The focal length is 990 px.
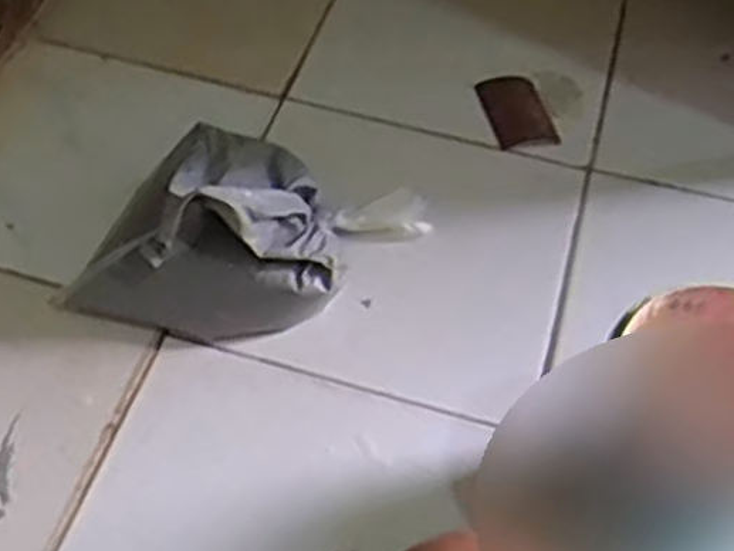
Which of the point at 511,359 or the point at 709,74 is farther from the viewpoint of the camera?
the point at 709,74

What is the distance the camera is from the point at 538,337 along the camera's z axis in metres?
0.923

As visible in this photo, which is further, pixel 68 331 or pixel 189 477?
pixel 68 331

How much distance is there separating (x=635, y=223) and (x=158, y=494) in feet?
1.762

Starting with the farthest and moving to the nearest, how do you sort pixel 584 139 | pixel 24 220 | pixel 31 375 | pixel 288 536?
pixel 584 139 > pixel 24 220 > pixel 31 375 > pixel 288 536

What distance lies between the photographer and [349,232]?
920 millimetres

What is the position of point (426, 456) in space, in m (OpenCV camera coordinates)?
(0.048, 0.148, 0.802)

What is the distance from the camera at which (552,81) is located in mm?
1140

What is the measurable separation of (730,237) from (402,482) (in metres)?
0.448

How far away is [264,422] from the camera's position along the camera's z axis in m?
0.795

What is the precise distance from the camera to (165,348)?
843mm

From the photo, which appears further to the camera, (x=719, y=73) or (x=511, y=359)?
(x=719, y=73)

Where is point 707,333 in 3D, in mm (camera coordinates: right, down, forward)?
(249, 43, 737)

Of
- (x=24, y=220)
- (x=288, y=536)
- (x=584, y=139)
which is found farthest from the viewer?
(x=584, y=139)

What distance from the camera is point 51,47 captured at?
1.069 metres

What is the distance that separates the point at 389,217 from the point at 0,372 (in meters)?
0.376

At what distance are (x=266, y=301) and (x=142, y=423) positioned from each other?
0.154m

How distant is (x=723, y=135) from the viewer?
3.558 feet

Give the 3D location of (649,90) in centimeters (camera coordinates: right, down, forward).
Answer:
(30.6, -20.0, 110.1)

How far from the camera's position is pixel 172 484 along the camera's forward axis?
0.751 m

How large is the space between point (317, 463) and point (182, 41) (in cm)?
72.8

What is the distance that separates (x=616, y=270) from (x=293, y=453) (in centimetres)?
38.5

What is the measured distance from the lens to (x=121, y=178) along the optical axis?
96.4 centimetres
